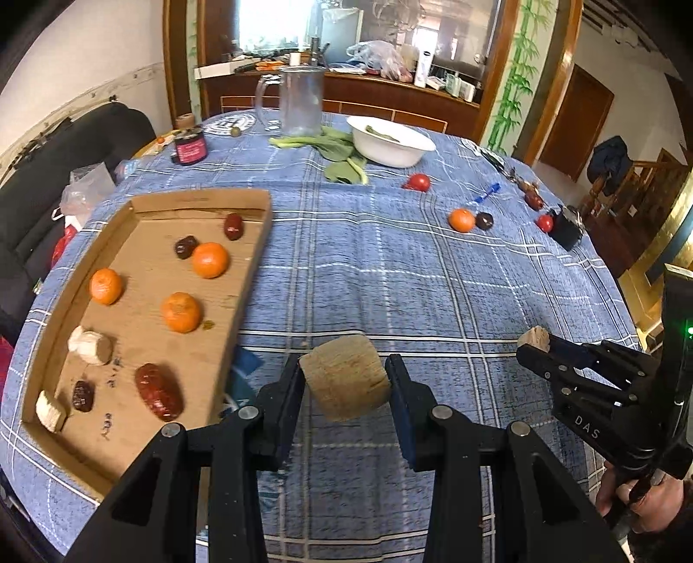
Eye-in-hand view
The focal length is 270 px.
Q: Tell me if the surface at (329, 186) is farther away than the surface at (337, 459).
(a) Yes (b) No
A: a
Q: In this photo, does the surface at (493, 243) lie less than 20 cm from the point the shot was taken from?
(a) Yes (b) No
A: b
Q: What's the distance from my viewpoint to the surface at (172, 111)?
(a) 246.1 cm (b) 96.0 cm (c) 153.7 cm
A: b
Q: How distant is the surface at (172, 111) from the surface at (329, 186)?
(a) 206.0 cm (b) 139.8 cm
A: b
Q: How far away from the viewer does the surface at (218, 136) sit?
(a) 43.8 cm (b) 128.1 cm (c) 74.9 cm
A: a
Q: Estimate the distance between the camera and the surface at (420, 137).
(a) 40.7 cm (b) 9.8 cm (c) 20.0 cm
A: a
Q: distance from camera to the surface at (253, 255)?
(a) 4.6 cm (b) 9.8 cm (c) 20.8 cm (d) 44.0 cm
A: c
